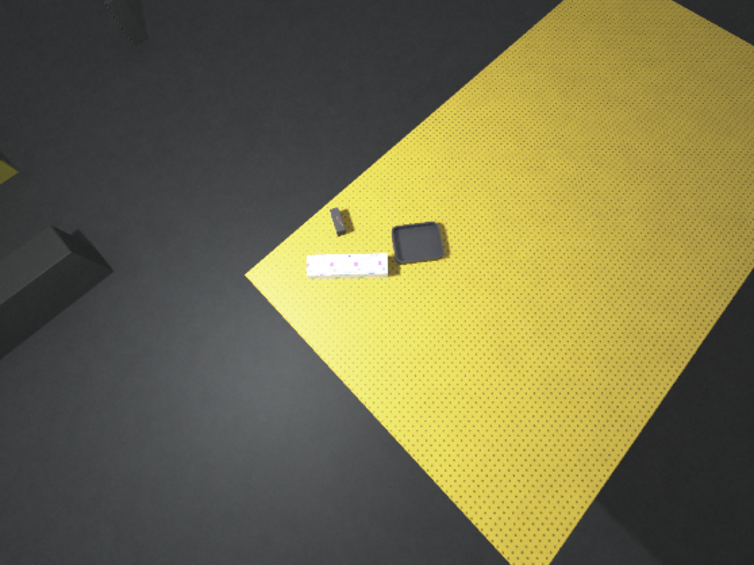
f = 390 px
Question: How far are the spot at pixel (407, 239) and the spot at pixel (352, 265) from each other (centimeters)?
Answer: 14.2

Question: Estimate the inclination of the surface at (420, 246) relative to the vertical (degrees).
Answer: 90

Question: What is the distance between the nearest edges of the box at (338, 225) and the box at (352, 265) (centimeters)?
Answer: 5.3

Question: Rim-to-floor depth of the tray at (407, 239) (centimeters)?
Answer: 1.4

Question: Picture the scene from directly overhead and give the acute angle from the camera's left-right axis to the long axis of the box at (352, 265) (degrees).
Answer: 1

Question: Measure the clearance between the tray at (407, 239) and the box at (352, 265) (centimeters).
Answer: 1.7

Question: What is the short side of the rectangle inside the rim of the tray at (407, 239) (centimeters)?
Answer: 7.9

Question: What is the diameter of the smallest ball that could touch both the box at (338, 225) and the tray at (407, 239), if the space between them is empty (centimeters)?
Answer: 10.1

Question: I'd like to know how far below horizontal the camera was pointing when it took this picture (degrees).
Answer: 75

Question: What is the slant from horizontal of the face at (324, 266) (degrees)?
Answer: 1

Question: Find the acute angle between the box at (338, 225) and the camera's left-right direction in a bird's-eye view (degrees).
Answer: 72

